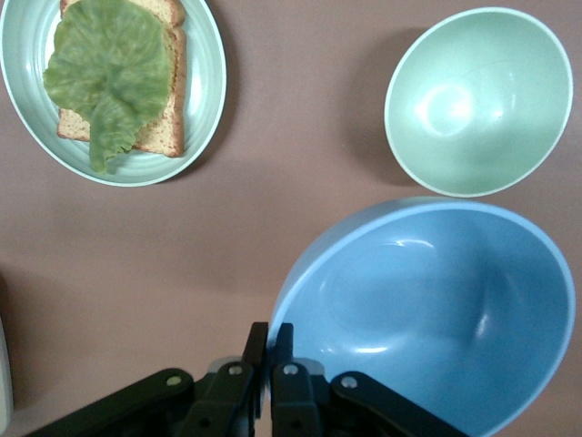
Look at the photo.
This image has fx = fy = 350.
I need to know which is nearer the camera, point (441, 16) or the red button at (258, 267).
Can't see any red button
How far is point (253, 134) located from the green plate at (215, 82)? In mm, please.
56
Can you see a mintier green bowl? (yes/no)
Yes
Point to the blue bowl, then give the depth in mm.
(436, 310), 189 mm
